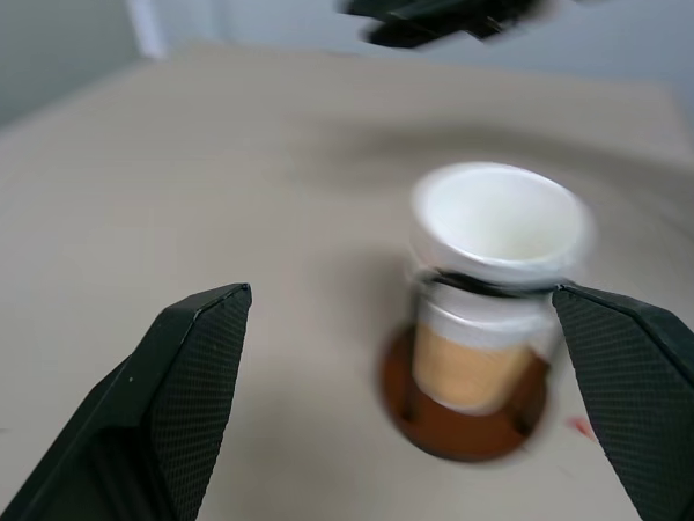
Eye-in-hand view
Tell me the distance from the viewpoint to point 223,321. 3.4 inches.
How far back from the lens is point 227,380? 3.5 inches.
Does point 575,354 lie beyond 9 inches of the camera? Answer yes or no. No.
Say which is nearer to the lens: point 519,279 or point 441,425. Point 519,279.
Say how far point 441,425 is from point 575,354. 6.5 inches.
Which object has the greater depth, point 450,290 or point 231,374? Point 450,290.
